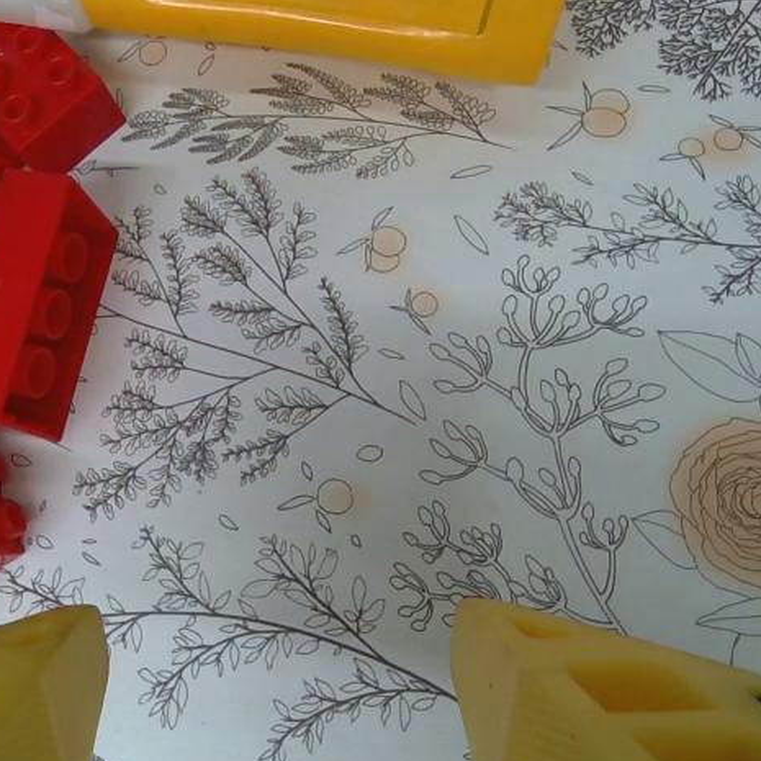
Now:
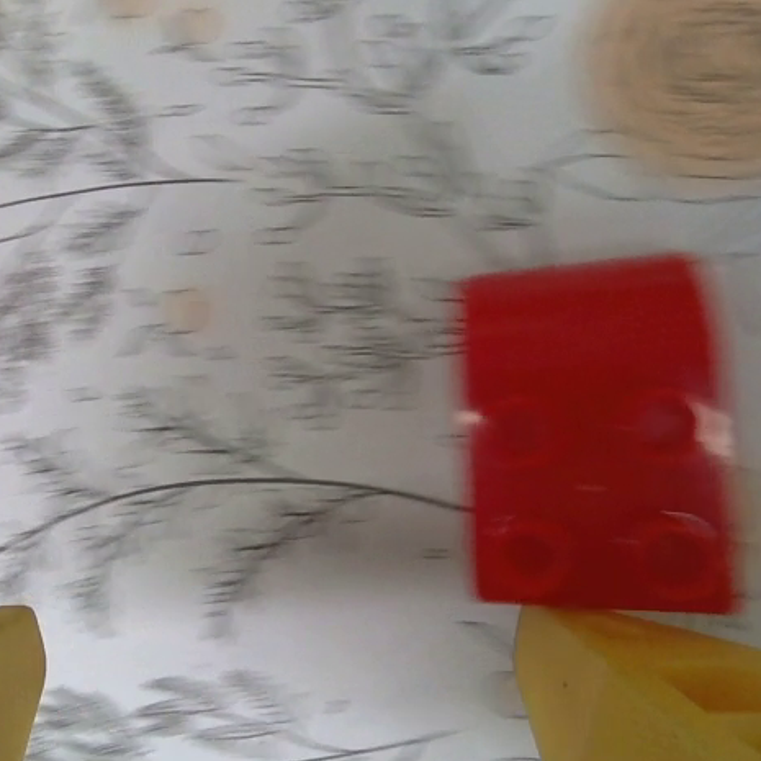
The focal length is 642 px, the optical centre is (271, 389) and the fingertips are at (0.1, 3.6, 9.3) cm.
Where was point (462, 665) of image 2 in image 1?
out of view
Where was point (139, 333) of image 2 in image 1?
[294, 496]
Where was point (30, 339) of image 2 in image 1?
[193, 458]
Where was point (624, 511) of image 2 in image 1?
out of view
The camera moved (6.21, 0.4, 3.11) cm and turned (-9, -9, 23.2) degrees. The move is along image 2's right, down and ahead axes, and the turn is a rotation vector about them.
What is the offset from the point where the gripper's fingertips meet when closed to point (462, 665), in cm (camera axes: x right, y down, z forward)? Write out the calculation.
Match in image 1: out of view, so can't triangulate
Depth ≈ 10.7 cm
Right of the camera = (x - centre x) * depth / focal length = (462 - 271) * 10.7 / 642 = 3.2 cm
Down from the camera = (y - centre y) * depth / focal length = (665 - 389) * 10.7 / 642 = 4.6 cm
Offset = (right, down, depth) - fingertips = (3.2, 4.6, 10.7) - (0.1, 3.6, 9.3) = (3.1, 1.0, 1.4) cm
Would closing now pinch that exact spot? maybe
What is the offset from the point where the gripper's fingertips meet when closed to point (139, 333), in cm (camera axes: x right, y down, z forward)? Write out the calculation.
Match in image 1: (294, 496)
Lens distortion: small
With the camera's turn undone = (294, 496) rotated by (9, 9, -23.2) degrees = (414, 360)
Parallax in x = 414 - 139 = 275 px
Pixels from centre = 414 - 271 = 143 px
Depth = (focal length * move right - pixels from centre * move ahead) / parallax = (642 * 6.21 - 143 * 3.11) / 275 = (3986.82 - 444.73) / 275 = 3542.09 / 275 = 12.9 cm
Right of the camera = (x - centre x) * depth / focal length = (139 - 271) * 12.9 / 642 = -2.7 cm
Down from the camera = (y - centre y) * depth / focal length = (333 - 389) * 12.9 / 642 = -1.1 cm
Offset = (right, down, depth) - fingertips = (-2.7, -1.1, 12.9) - (0.1, 3.6, 9.3) = (-2.8, -4.7, 3.6) cm
Would closing now pinch that exact spot? no
